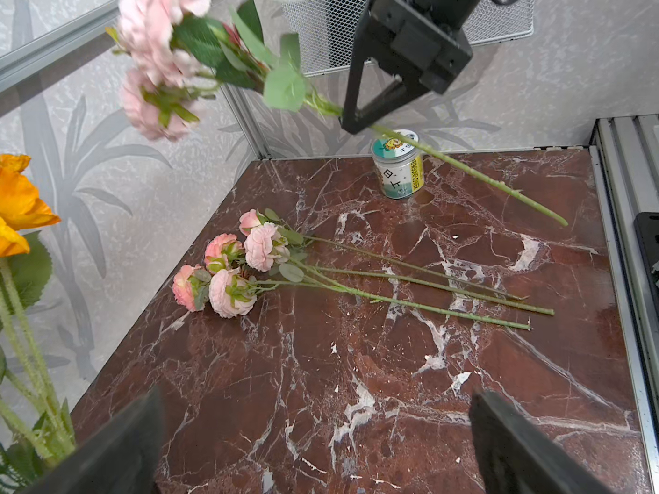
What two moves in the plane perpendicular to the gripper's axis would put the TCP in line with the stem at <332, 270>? right: 26 mm, down: 197 mm
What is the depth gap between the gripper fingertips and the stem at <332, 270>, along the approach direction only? 366 mm
